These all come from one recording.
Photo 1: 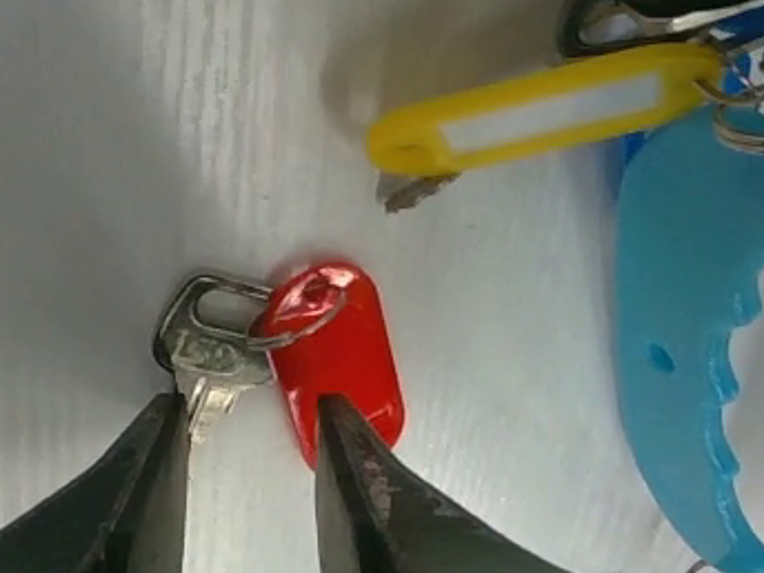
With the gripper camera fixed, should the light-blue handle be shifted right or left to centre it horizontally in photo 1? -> left
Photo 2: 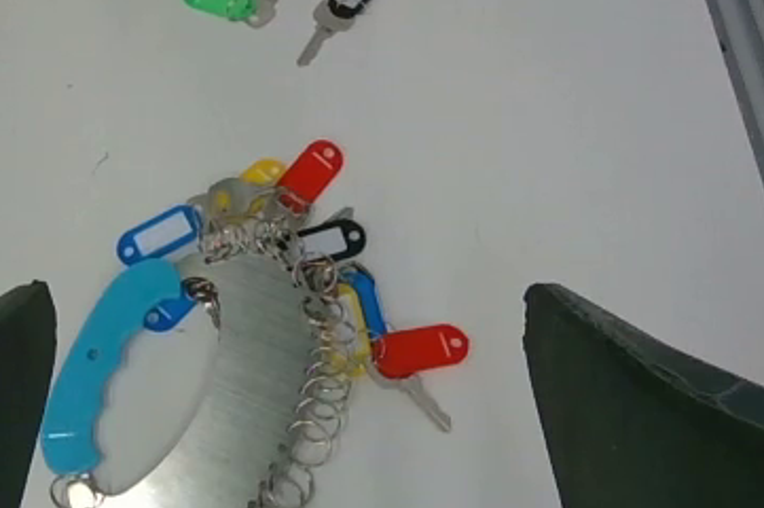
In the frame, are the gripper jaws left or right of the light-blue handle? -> right
